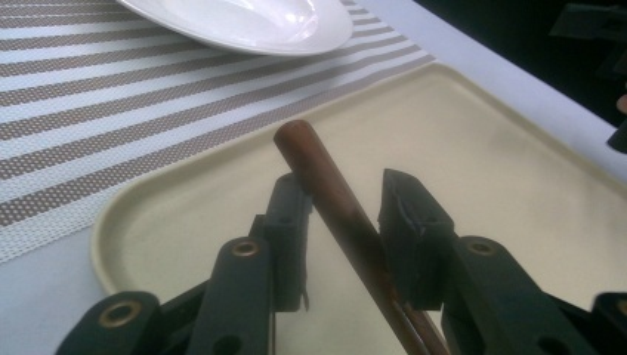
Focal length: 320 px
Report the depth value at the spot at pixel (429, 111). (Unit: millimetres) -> 296 millimetres
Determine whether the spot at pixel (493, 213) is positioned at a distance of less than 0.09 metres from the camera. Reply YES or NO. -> NO
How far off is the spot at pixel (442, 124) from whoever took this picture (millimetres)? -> 289 millimetres
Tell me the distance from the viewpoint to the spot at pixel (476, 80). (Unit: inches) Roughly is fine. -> 16 inches
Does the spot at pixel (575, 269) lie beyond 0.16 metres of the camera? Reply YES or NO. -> YES
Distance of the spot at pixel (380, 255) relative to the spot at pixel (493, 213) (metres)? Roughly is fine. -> 0.18 metres
